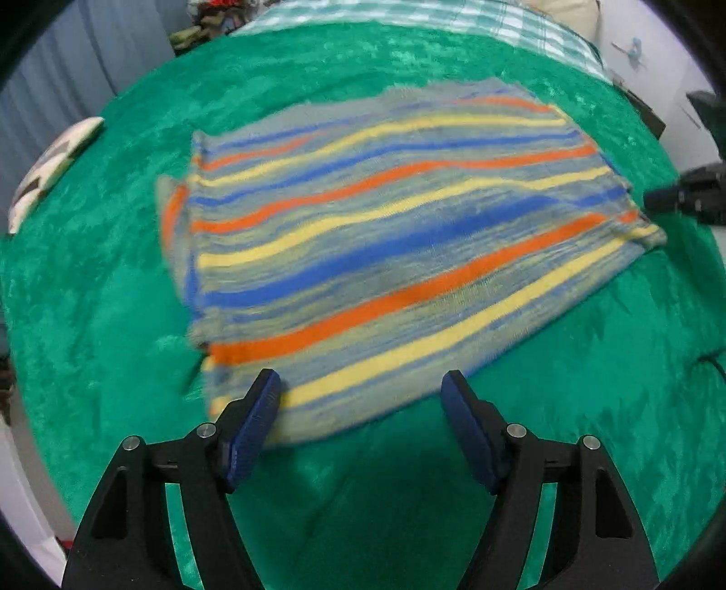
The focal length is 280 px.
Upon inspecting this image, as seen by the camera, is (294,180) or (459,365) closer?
(459,365)

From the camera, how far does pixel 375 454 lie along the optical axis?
0.362ft

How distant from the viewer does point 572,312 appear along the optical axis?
0.419 feet

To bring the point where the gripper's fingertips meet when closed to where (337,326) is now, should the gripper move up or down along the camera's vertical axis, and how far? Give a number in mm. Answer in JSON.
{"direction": "up", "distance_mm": 25}

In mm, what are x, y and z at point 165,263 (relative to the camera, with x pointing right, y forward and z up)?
(-130, 153, 28)

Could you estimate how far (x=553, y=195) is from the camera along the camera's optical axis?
151 mm

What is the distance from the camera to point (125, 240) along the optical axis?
166 mm

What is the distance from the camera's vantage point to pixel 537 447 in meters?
0.063

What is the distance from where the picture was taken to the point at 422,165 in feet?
0.517

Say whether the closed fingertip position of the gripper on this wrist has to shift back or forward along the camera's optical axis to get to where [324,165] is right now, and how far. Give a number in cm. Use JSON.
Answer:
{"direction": "forward", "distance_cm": 3.5}

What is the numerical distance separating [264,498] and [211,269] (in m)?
0.118

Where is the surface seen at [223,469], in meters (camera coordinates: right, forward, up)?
(-0.038, 0.061, -0.045)

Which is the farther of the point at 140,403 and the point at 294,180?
the point at 294,180

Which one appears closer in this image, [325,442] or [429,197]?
[325,442]

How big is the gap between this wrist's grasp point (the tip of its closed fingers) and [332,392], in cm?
2.1

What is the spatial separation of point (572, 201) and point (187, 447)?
249mm

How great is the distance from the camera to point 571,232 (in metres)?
0.140

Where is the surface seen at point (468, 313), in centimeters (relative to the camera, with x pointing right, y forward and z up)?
(5.1, 12.5, -0.3)

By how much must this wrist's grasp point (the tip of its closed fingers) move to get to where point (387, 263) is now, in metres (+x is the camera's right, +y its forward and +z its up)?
(0.013, 0.002, 0.055)

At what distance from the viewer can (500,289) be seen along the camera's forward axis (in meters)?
0.129

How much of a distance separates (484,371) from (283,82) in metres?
0.360

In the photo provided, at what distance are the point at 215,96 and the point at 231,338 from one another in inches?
13.84

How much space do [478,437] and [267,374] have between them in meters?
0.081

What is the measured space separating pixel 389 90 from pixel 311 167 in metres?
0.141

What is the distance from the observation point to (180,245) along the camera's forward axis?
0.465ft

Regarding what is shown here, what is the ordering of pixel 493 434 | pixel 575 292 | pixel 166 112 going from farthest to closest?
pixel 166 112 > pixel 575 292 > pixel 493 434

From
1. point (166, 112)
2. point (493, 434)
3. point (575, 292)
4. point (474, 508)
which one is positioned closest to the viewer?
point (493, 434)
